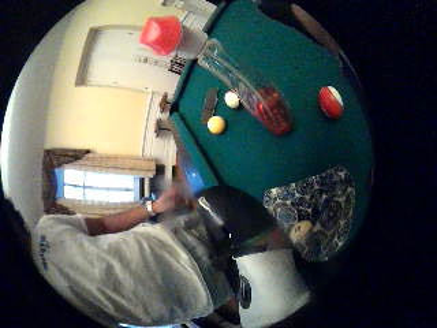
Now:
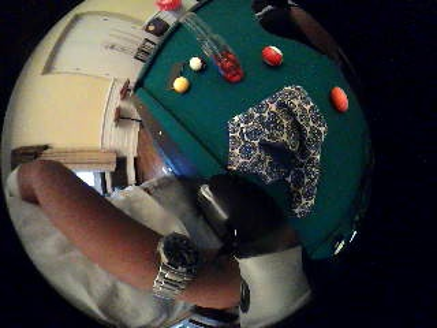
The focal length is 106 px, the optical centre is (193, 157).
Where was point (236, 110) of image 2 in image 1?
[277, 176]
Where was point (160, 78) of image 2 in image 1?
[194, 106]
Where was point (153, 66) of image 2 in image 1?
[186, 87]
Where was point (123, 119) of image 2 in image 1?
[163, 130]
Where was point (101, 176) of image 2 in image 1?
[140, 181]
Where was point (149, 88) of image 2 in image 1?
[183, 115]
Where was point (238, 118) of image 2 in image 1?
[276, 191]
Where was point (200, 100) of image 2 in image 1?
[236, 148]
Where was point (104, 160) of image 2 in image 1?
[144, 167]
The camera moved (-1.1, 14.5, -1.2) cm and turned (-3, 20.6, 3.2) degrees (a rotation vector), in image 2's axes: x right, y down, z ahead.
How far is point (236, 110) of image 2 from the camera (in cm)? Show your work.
In image 1: (277, 176)
Lens distortion: too large to triangulate
Depth by eye: about 25.1 cm
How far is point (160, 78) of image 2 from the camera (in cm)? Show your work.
In image 1: (194, 106)
Lens distortion: too large to triangulate
Depth by eye: about 48.9 cm
